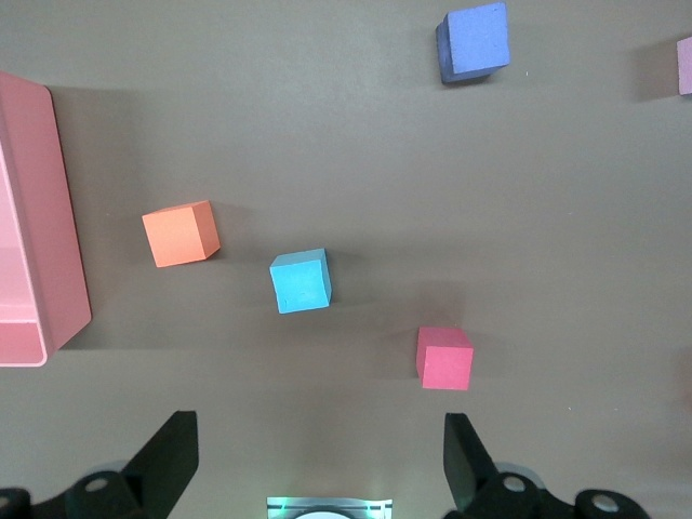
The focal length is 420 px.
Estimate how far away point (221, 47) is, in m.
0.477
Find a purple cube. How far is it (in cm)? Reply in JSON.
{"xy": [473, 42], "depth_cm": 42.3}
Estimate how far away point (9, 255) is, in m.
0.543
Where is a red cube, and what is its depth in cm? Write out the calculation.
Position in the image: (447, 357)
Endpoints: (443, 390), (446, 328)
Size in the image = sqrt((446 - 443)^2 + (390 - 328)^2) = 62 px
True size: about 8.0 cm
Depth = focal length * true size / size in the image = 420 * 8.0 / 62 = 54.2 cm
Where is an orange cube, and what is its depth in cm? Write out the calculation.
Position in the image: (181, 231)
Endpoints: (150, 243), (215, 226)
Size in the image = sqrt((215 - 150)^2 + (243 - 226)^2) = 67 px
True size: about 7.7 cm
Depth = focal length * true size / size in the image = 420 * 7.7 / 67 = 48.3 cm
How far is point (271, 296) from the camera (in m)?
0.560
